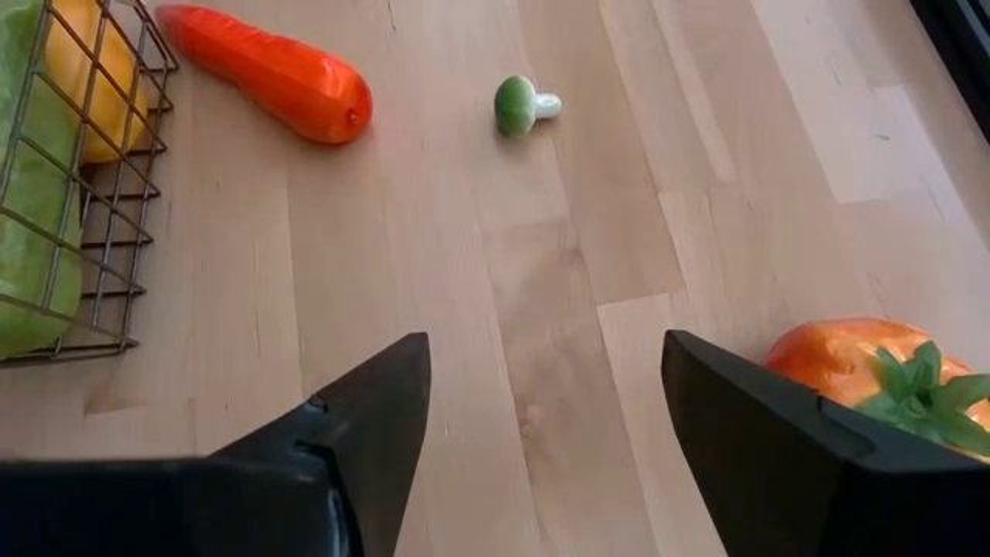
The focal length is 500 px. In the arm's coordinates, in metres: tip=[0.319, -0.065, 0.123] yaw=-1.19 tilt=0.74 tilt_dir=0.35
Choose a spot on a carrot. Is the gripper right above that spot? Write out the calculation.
Carrot: pixel (265, 70)
Where the gripper would land: (509, 422)
Offset right in the picture ≈ -0.124 m
Offset up in the picture ≈ 0.168 m
Picture right, in the arm's axes = (cos(yaw), sin(yaw)) = (cos(-1.19), sin(-1.19)) = (0.372, -0.928)
Picture up, in the arm's axes = (-sin(yaw), cos(yaw)) = (0.928, 0.372)
Move = offset right × picture right + offset up × picture up = -0.124 × (0.372, -0.928) + 0.168 × (0.928, 0.372) = (0.110, 0.178) m
Target = tip + move = (0.319, -0.065) + (0.110, 0.178) = (0.429, 0.113) m
Length of the move = √(0.110² + 0.178²) = 0.209 m
Lined up (within 0.02 m)? 0.209 ≥ 0.02, so no
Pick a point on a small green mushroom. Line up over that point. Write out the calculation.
Small green mushroom: pixel (523, 105)
Where the gripper would land: (509, 422)
Offset right in the picture ≈ 0.006 m
Offset up in the picture ≈ 0.153 m
Picture right, in the arm's axes = (cos(yaw), sin(yaw)) = (cos(-1.19), sin(-1.19)) = (0.372, -0.928)
Picture up, in the arm's axes = (-sin(yaw), cos(yaw)) = (0.928, 0.372)
Move = offset right × picture right + offset up × picture up = 0.006 × (0.372, -0.928) + 0.153 × (0.928, 0.372) = (0.144, 0.051) m
Target = tip + move = (0.319, -0.065) + (0.144, 0.051) = (0.463, -0.014) m
Length of the move = √(0.144² + 0.051²) = 0.153 m
Lined up before the move (within 0.02 m)? 0.153 ≥ 0.02, so no
